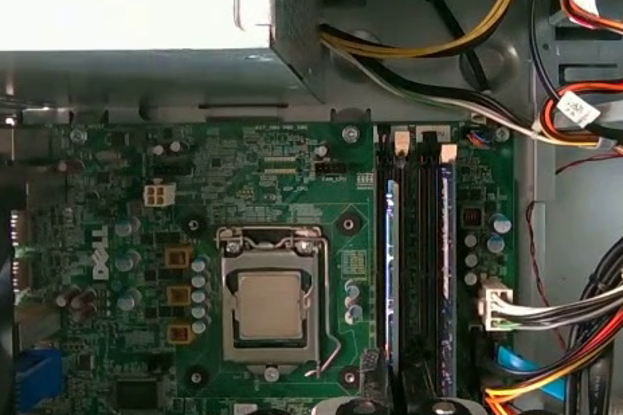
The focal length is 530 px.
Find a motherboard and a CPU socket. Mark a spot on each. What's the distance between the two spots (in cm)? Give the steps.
Motherboard: pixel (223, 263), depth ≈ 25.3 cm
CPU socket: pixel (271, 263), depth ≈ 25.3 cm
Gap across the image ≈ 2.3 cm
Depth gap = 25.3 - 25.3 = 0.0 cm
Straight-line distance = sqrt(gap across the image^2 + depth gap^2) = sqrt(2.3^2 + 0.0^2) = 2.3 cm
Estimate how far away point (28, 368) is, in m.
0.242
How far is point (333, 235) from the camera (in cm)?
25.8
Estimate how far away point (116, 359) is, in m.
0.259
